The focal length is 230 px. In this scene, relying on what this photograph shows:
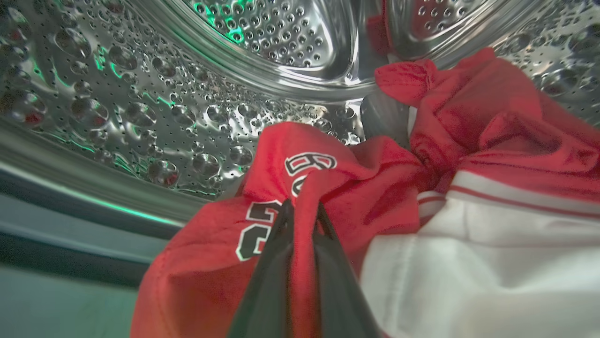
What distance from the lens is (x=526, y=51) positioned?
250 mm

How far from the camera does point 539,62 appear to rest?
0.789 ft

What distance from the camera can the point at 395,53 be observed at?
0.988 ft

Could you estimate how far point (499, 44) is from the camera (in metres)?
0.265

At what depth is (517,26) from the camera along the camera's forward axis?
0.830ft

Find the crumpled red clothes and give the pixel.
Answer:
(375, 202)

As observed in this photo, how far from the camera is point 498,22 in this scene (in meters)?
0.261
